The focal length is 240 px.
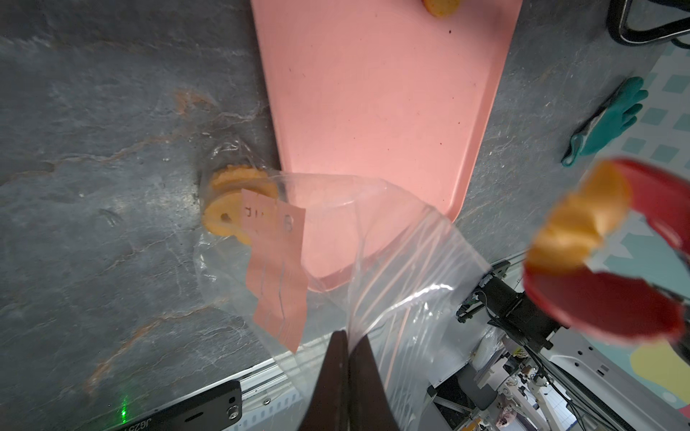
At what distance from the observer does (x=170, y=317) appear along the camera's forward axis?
18.5cm

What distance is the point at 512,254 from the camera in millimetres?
585

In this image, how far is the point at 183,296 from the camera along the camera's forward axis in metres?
0.183

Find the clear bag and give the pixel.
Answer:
(392, 242)

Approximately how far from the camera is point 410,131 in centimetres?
21.9

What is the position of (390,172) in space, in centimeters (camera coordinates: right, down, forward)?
(4.2, -3.2, 23.1)

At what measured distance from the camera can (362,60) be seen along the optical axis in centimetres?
16.4

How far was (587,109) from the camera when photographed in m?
0.410

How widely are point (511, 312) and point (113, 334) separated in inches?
23.38

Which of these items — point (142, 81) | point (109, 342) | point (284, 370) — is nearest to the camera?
point (142, 81)

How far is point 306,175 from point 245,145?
0.178ft

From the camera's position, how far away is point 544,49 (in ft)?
0.886

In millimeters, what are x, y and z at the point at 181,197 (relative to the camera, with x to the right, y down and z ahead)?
(-103, -7, 150)

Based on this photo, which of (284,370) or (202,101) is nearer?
(202,101)

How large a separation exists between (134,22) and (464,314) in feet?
2.235

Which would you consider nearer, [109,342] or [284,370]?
[109,342]

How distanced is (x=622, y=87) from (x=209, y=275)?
699mm

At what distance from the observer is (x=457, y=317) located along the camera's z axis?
0.584 m
